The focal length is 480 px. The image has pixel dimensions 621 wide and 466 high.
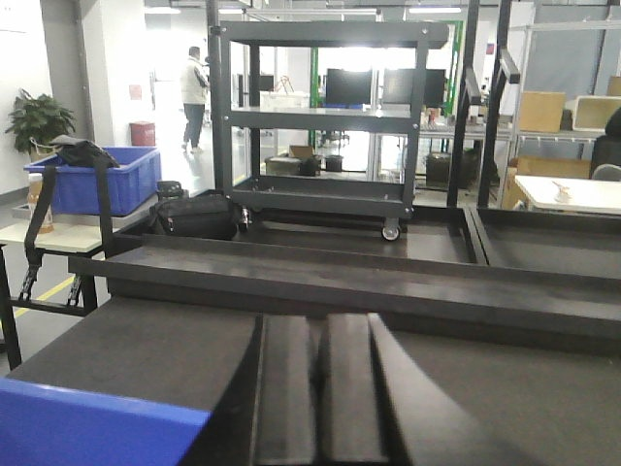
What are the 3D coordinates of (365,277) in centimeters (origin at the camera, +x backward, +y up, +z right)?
(-115.4, -14.4, 13.3)

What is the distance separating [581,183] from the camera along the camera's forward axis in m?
2.505

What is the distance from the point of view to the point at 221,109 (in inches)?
66.17

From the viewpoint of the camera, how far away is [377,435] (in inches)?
3.03

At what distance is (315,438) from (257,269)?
112.5 cm

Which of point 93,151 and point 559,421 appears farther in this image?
point 93,151

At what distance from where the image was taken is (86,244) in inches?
59.70

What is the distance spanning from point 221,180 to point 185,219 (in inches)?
10.11

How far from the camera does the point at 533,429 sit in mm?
708

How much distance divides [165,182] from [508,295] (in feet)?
3.822

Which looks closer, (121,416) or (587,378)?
(121,416)

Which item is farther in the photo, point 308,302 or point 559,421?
point 308,302

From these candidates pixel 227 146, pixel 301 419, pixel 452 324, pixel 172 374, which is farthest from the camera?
pixel 227 146

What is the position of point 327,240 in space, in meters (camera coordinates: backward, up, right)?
(-1.764, -0.085, 0.065)

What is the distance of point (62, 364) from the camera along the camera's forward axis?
0.854 metres

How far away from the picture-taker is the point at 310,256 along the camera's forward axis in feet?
4.098

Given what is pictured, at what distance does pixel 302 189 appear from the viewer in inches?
78.49

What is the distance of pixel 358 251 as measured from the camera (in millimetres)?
1644

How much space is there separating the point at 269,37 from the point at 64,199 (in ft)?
2.962

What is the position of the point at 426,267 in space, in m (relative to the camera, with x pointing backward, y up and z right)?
(-1.182, -0.123, 0.286)

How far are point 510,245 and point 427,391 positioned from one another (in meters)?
1.752

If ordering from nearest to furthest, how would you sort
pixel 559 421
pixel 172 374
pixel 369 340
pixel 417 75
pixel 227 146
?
pixel 369 340
pixel 559 421
pixel 172 374
pixel 417 75
pixel 227 146

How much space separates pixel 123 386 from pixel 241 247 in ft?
1.785
